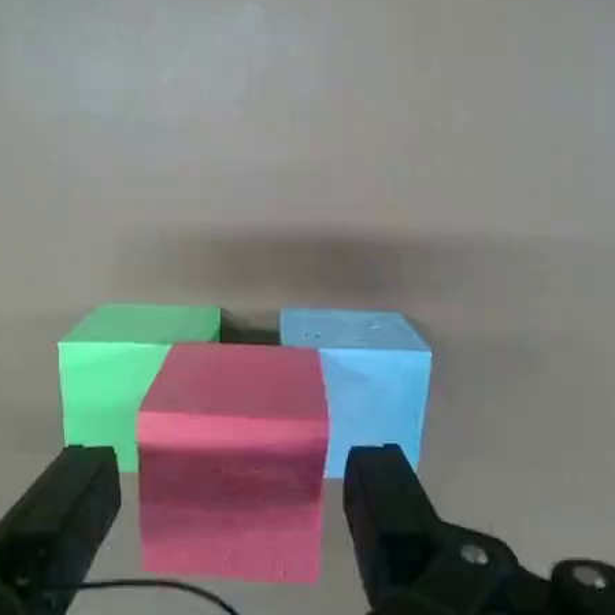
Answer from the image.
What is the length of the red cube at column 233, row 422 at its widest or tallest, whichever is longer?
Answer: about 3.2 inches
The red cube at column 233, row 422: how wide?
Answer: about 2.2 inches
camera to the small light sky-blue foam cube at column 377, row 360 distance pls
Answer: about 8.6 inches
